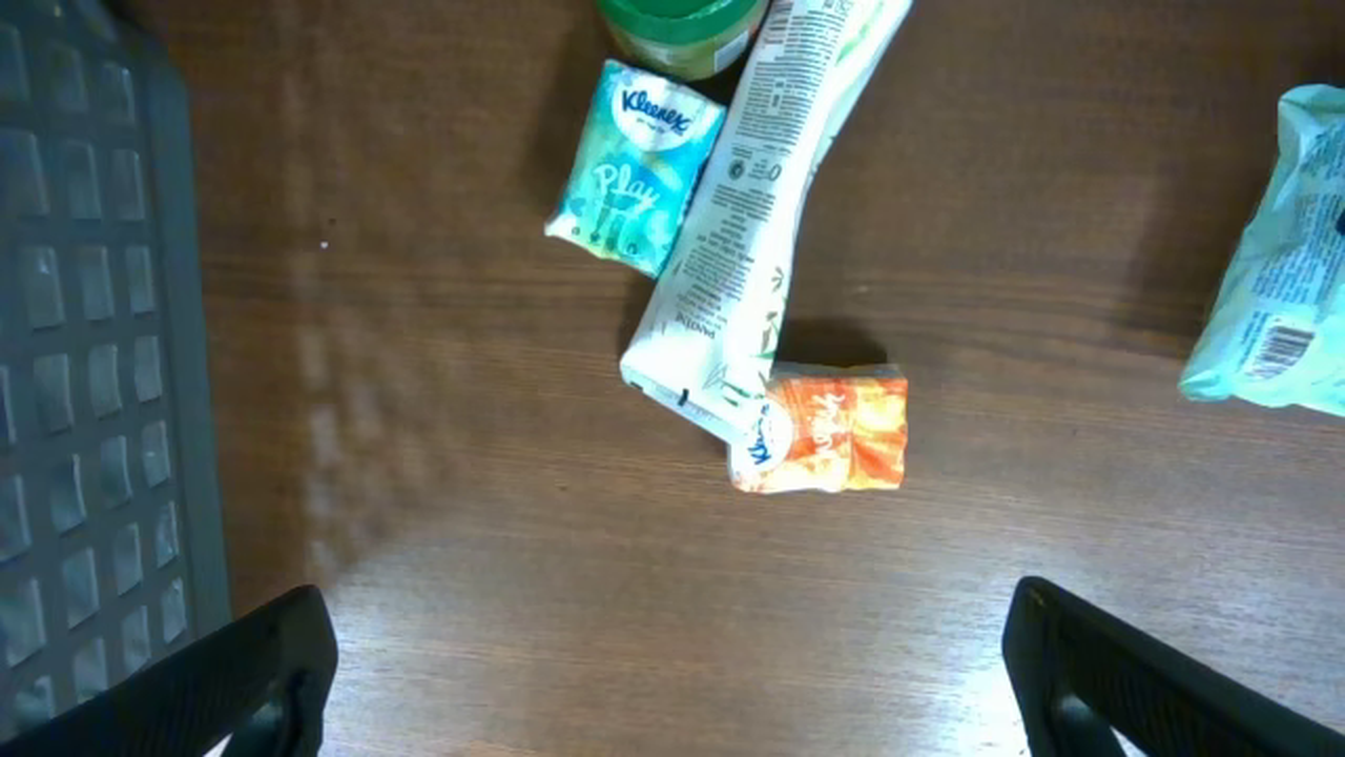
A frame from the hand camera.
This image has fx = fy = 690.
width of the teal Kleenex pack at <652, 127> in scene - 4.8 cm
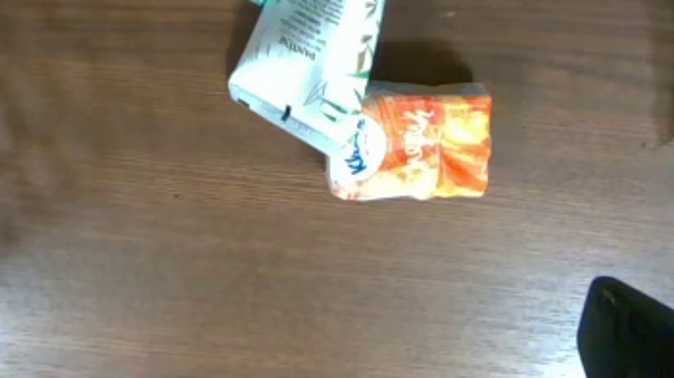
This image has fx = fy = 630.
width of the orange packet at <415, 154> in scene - 6.4 cm
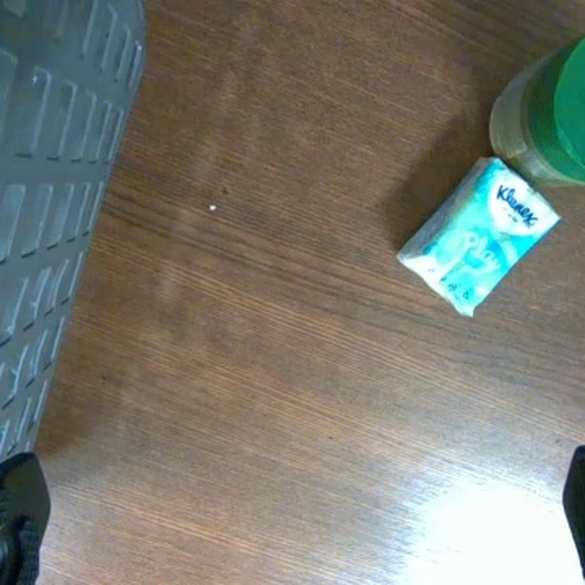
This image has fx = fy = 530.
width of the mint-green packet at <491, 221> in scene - 4.8 cm
